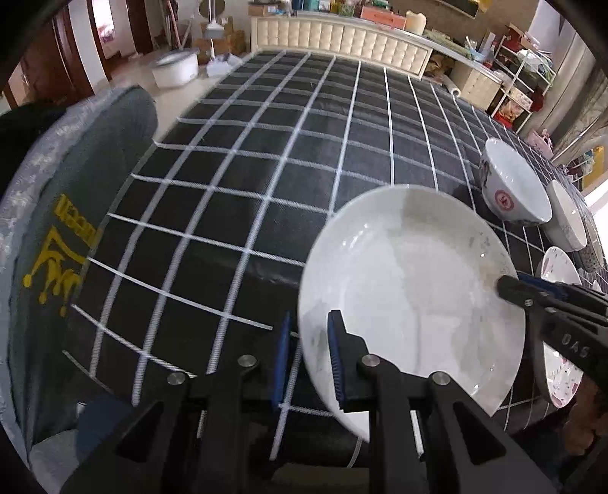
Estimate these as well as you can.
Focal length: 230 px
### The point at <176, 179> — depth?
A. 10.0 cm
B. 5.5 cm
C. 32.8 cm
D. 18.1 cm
D

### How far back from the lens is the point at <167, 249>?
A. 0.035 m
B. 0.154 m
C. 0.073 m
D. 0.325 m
B

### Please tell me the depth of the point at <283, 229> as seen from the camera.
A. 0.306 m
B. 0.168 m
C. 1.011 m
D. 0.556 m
B

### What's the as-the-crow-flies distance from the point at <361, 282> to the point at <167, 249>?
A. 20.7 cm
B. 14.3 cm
B

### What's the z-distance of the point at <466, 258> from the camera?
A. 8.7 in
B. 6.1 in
B

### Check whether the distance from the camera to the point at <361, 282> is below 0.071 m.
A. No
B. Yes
A

